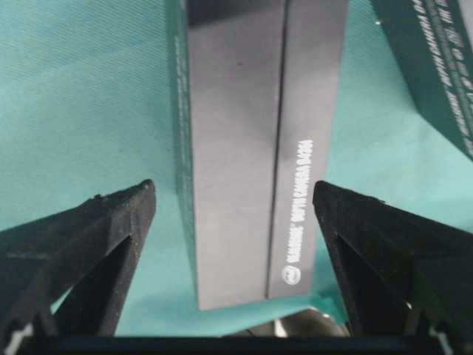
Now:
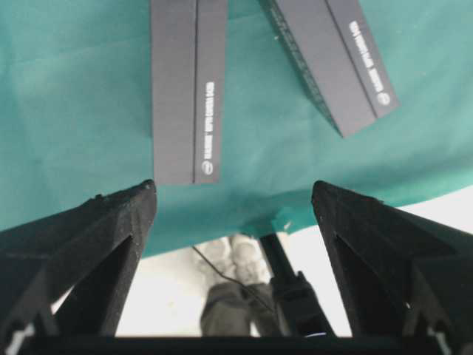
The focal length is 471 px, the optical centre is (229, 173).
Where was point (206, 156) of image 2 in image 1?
[291, 258]
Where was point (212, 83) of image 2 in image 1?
[309, 142]
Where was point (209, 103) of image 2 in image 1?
[302, 174]
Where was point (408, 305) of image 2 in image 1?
on the gripper
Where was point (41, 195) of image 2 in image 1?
hidden
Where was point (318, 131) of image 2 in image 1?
[429, 157]
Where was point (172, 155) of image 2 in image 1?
[232, 265]
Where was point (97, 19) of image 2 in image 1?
[72, 16]
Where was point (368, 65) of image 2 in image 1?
out of view
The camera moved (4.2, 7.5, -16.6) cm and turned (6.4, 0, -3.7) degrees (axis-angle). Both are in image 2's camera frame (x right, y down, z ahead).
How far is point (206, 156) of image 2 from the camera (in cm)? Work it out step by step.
Match in image 1: (291, 258)
Lens distortion: small
Corrected for the turn = (291, 258) rotated by (-6.4, 0, 3.7) degrees = (285, 318)
Shift in y = 318 − 156 = 162 px
Pixels from centre = 318 − 173 = 145 px
Depth = (focal length × move down − pixels from centre × move ahead) ÷ shift = (471 × 7.5 − 145 × (-16.6)) ÷ 162 = (3532.5 − (-2407)) ÷ 162 = 5939.5 ÷ 162 = 36.7 cm
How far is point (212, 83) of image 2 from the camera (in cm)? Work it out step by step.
Match in image 1: (309, 142)
Lens distortion: small
Corrected for the turn = (309, 142) rotated by (-6.4, 0, 3.7) degrees = (309, 200)
Shift in y = 200 − 83 = 117 px
Pixels from centre = 200 − 173 = 27 px
Depth = (focal length × move down − pixels from centre × move ahead) ÷ shift = (471 × 7.5 − 27 × (-16.6)) ÷ 117 = (3532.5 − (-448.2)) ÷ 117 = 3980.7 ÷ 117 = 34.0 cm
